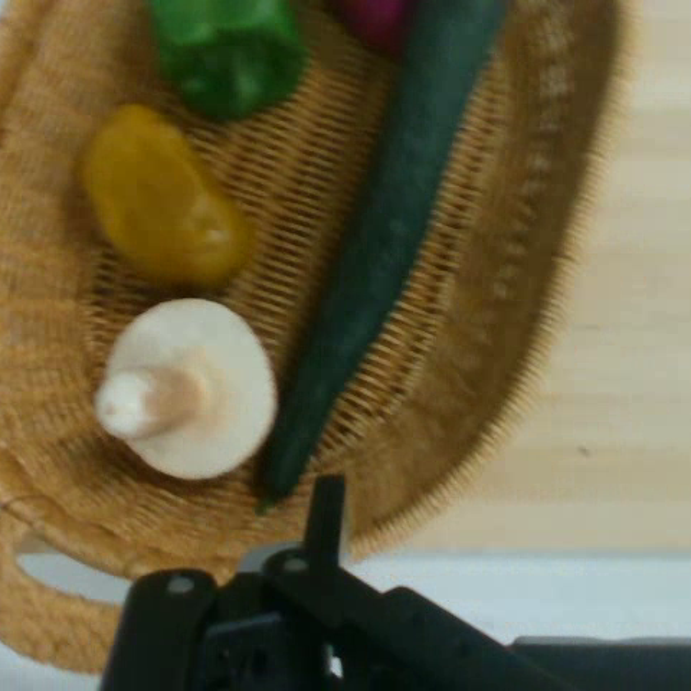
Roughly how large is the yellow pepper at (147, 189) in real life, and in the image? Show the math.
Real size ≈ 8.3 cm
Edge pixels: (100, 128), (219, 284)
Size in the image = √((219 − 100)² + (284 − 128)²) = 196 px
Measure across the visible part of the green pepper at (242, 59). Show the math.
Real size ≈ 6.4 cm
Edge pixels: (159, 59), (304, 59)
Size in the image = 304 − 159 = 145 px
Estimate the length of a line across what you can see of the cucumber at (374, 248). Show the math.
Real size ≈ 3.2 cm
Edge pixels: (343, 237), (413, 262)
Size in the image = √((413 − 343)² + (262 − 237)²) = 74 px
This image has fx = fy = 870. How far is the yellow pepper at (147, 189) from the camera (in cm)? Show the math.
Depth = focal length × real size / size in the image = 870 × 8.3 / 196 = 36.8 cm
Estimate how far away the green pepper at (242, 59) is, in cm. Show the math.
Depth = focal length × real size / size in the image = 870 × 6.4 / 145 = 38.4 cm
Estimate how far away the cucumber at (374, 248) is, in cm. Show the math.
Depth = focal length × real size / size in the image = 870 × 3.2 / 74 = 37.6 cm
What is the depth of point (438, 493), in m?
0.337
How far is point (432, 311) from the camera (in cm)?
40.6
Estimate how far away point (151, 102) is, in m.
0.428
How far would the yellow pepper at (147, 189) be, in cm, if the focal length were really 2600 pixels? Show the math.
Depth = focal length × real size / size in the image = 2600 × 8.3 / 196 = 110.1 cm
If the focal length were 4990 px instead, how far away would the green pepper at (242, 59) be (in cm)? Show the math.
Depth = focal length × real size / size in the image = 4990 × 6.4 / 145 = 220.2 cm
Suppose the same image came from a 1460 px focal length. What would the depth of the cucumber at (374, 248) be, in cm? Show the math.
Depth = focal length × real size / size in the image = 1460 × 3.2 / 74 = 63.1 cm
